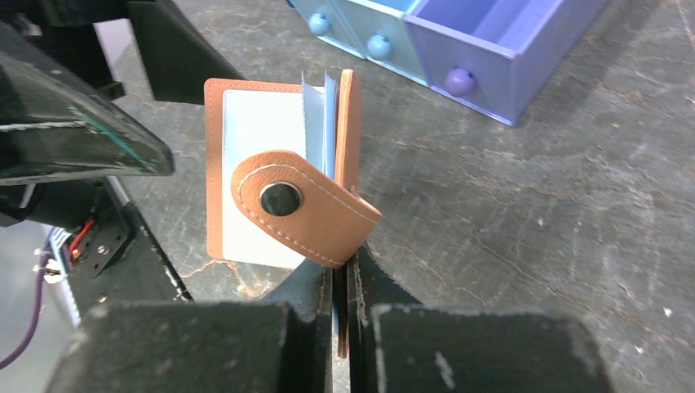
In the comparison between point column 361, row 163 and point column 654, row 229, the closer to the camera is point column 654, row 229.
The camera sees point column 77, row 252 at a depth of 41.1 cm.
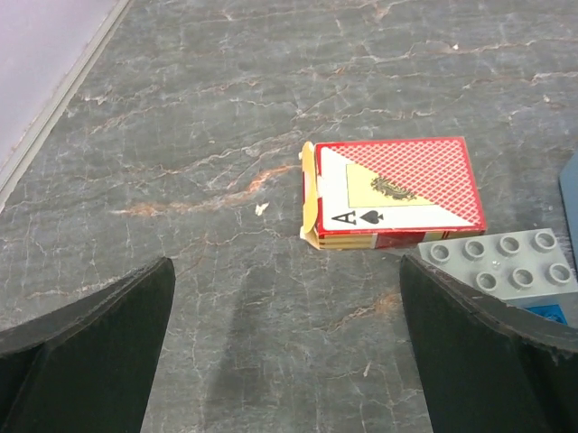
In the comparison between point column 83, row 381 and point column 132, row 276, the closer to the camera is point column 83, row 381.
The camera sees point column 320, row 217 at a depth of 21.5 cm.
